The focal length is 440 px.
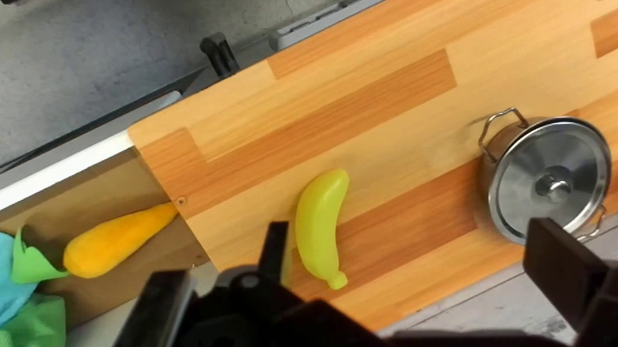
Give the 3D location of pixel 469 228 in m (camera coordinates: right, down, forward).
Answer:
(0.131, 0.045, 0.346)

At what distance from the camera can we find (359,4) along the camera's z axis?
38.6 centimetres

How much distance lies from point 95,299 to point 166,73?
496mm

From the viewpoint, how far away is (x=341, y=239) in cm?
33.9

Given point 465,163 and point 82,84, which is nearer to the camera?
point 465,163

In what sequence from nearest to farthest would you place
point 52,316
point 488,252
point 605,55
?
1. point 605,55
2. point 488,252
3. point 52,316

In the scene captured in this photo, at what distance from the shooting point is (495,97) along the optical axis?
12.38 inches

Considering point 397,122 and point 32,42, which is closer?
point 397,122

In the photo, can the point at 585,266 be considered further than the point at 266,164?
No

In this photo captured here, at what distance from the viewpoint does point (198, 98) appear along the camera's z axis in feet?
0.970

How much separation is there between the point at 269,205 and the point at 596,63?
10.36 inches

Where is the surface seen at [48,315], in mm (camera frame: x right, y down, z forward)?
(-236, 130, 408)

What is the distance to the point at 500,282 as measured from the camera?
353mm

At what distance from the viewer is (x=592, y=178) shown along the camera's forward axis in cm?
30.3

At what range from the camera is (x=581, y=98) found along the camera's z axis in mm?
319

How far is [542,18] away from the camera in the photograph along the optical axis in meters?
0.300

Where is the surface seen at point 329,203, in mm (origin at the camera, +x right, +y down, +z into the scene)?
(15, 22, 311)

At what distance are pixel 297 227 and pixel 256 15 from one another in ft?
1.948

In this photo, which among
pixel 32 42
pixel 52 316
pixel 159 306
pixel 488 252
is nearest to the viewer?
pixel 159 306

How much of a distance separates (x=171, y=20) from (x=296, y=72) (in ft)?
1.938

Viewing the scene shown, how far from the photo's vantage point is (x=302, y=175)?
320 mm

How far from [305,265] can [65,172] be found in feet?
0.595

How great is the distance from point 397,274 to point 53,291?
12.94 inches
